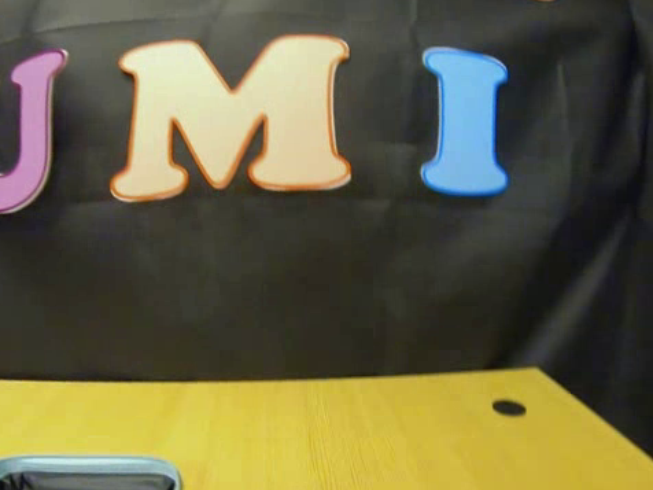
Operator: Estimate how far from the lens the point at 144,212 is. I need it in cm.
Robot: The camera is 65cm from the point at 144,212.
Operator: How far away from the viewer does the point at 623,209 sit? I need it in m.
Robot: Roughly 0.75m from the viewpoint.
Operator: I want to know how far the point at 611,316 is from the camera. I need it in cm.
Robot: 78cm from the camera.
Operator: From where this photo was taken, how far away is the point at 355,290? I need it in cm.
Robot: Depth: 71cm.
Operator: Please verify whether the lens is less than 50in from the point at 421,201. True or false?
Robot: true
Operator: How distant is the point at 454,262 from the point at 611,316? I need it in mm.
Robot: About 404mm apart.
